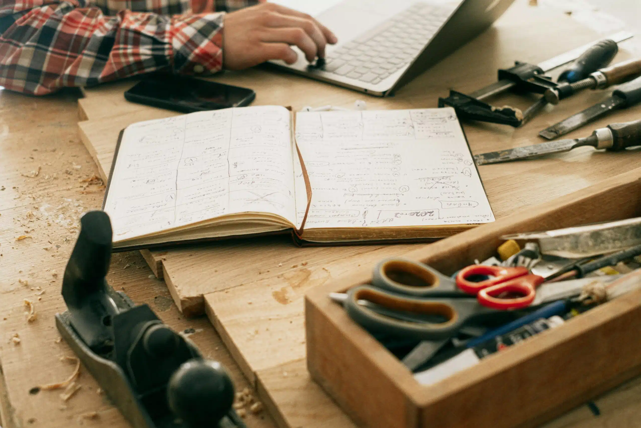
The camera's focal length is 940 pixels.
The distance between the camera and the laptop keyboard at (388,44) comes out to 98 cm.
In camera coordinates, the notebook page at (388,169) has a depth of 76 cm.
From one end to the other, the open notebook at (293,176) is roughly 29 cm.
In terms of distance to the camera, between the black smartphone at (188,94) and the open notebook at (293,176) the larger belongs to the black smartphone.
